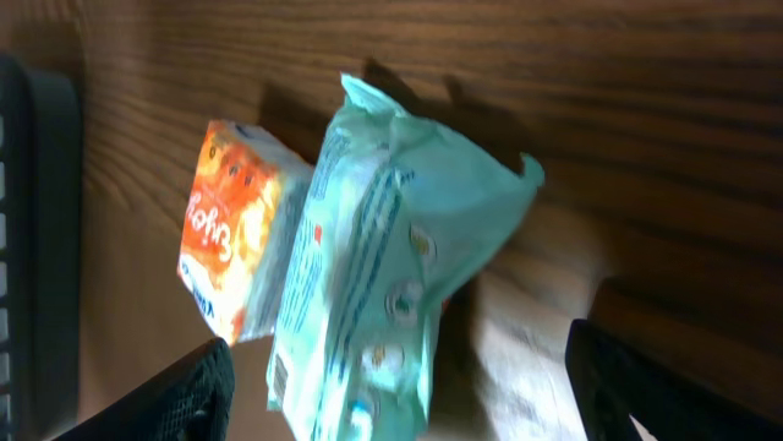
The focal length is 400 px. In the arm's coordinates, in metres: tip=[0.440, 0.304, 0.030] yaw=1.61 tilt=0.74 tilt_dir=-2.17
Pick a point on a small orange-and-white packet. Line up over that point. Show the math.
Small orange-and-white packet: pixel (251, 183)
Spot straight below the gripper: (407, 354)
Error right in the picture ≈ -0.060 m
Error up in the picture ≈ 0.045 m
Picture right, in the arm's axes = (cos(yaw), sin(yaw)) = (cos(1.61), sin(1.61)) = (-0.039, 0.999)
Picture up, in the arm's axes = (-sin(yaw), cos(yaw)) = (-0.999, -0.039)
Move = error right × picture right + error up × picture up = -0.060 × (-0.039, 0.999) + 0.045 × (-0.999, -0.039) = (-0.043, -0.062) m
New position = tip + move = (0.440, 0.304) + (-0.043, -0.062) = (0.397, 0.242) m
Distance to move = √((-0.043)² + (-0.062)²) = 0.075 m
Already lined up (within 0.02 m)? 0.075 ≥ 0.02, so no
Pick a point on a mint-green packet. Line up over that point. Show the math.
Mint-green packet: pixel (417, 203)
Spot straight below the gripper: (407, 354)
Error right in the picture ≈ 0.006 m
Error up in the picture ≈ 0.038 m
Picture right, in the arm's axes = (cos(yaw), sin(yaw)) = (cos(1.61), sin(1.61)) = (-0.039, 0.999)
Picture up, in the arm's axes = (-sin(yaw), cos(yaw)) = (-0.999, -0.039)
Move = error right × picture right + error up × picture up = 0.006 × (-0.039, 0.999) + 0.038 × (-0.999, -0.039) = (-0.038, 0.005) m
New position = tip + move = (0.440, 0.304) + (-0.038, 0.005) = (0.402, 0.309) m
Distance to move = √((-0.038)² + 0.005²) = 0.038 m
Already lined up (within 0.02 m)? 0.038 ≥ 0.02, so no
